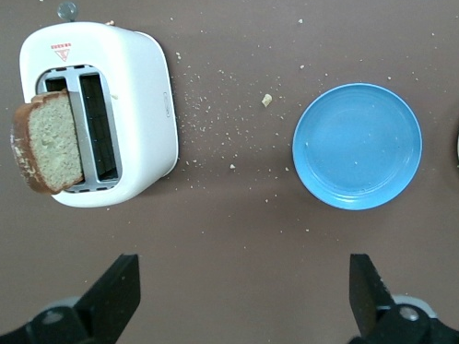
**Which way, right or left, should the robot turn its wrist to bring the blue plate near (356, 145) to the middle of the picture?
A) left
B) right**
B

**In a coordinate system for this image where y increases upward, would the slice near (45, 148) get a higher y value than the toaster near (111, 67)?
A) yes
B) no**
B

**Cutting away the image from the bottom up, is the slice near (45, 148) gone before the toaster near (111, 67)?
A) yes
B) no**
A

**To tow the toaster near (111, 67) toward the nearer side edge of the picture, do you pull it left?
A) no
B) yes**
B

**Which border of the image, left or right, is nearer to the blue plate near (356, 145)?
A) left
B) right**
B

